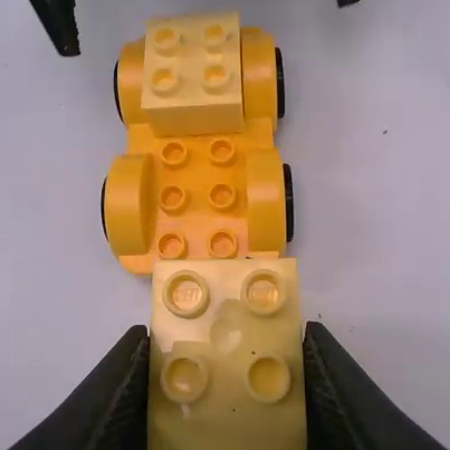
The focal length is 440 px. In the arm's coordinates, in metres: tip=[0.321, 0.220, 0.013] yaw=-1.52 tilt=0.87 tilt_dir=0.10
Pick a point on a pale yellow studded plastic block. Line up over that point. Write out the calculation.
Pale yellow studded plastic block: pixel (226, 393)
Spot straight below the gripper: (228, 349)
Error right in the image ≈ 0.000 m
Error up in the image ≈ -0.008 m
Image right, in the arm's axes = (cos(yaw), sin(yaw)) = (cos(-1.52), sin(-1.52)) = (0.051, -0.999)
Image up, in the arm's axes = (-sin(yaw), cos(yaw)) = (0.999, 0.051)
Move = error right * image right + error up * image up = 0.000 * (0.051, -0.999) + (-0.008) * (0.999, 0.051) = (-0.008, 0.000) m
Goal = tip + move = (0.321, 0.220) + (-0.008, 0.000) = (0.313, 0.220) m
Distance to move = sqrt((-0.008)^2 + 0.000^2) = 0.008 m
Lined up before moving (within 0.02 m)? 0.008 < 0.02, so yes
